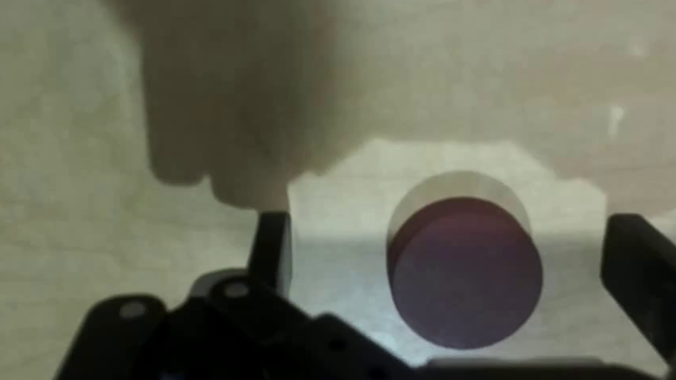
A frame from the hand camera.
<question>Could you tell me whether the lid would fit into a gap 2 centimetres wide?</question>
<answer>No</answer>
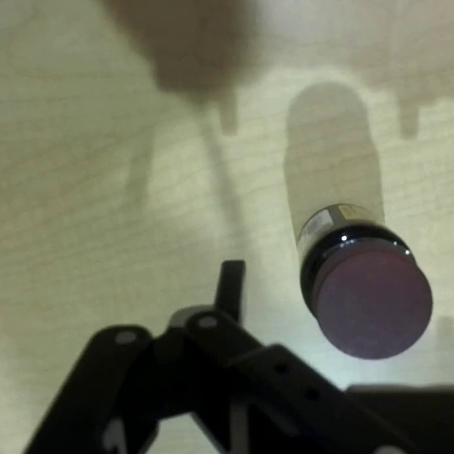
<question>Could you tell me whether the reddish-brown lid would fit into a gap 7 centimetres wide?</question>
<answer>Yes</answer>
